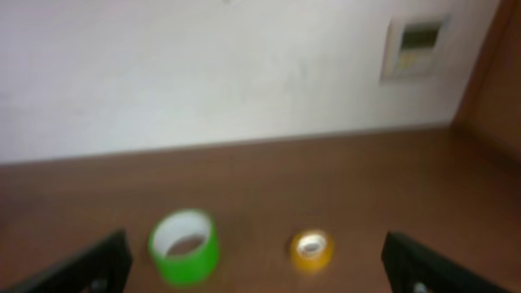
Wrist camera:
Using only one horizontal arrow key, which one, left or right, walks a crosshair from the yellow tape roll at pixel (312, 243) onto the green tape roll at pixel (185, 268)?
Answer: left
Which way, left or right in the camera view, would the yellow tape roll at pixel (312, 243) need to slide to close the horizontal gap with the green tape roll at pixel (185, 268)?
Answer: left
